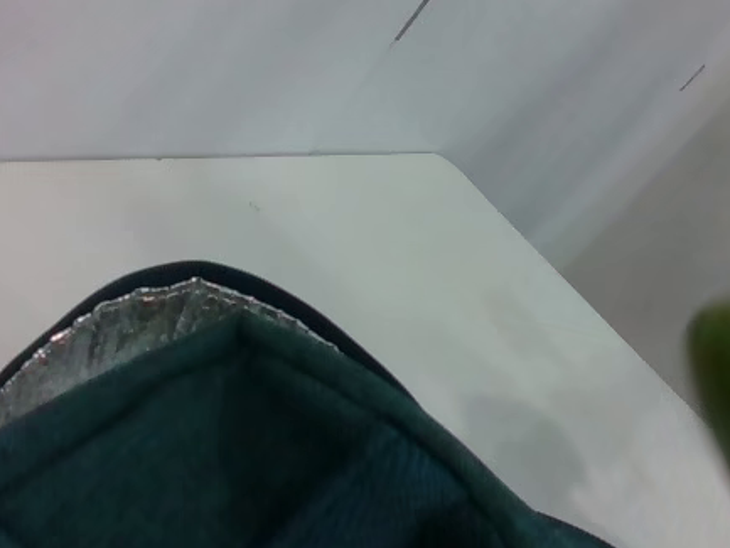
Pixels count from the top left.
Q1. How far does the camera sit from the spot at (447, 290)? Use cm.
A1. 73.1cm

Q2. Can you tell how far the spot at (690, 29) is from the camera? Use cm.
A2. 109.7cm

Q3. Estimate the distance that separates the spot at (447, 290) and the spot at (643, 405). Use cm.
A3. 19.6cm

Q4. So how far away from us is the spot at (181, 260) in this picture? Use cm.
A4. 54.5cm

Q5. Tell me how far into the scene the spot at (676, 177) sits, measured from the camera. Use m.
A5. 1.548m

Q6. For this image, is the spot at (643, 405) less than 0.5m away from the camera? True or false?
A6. false

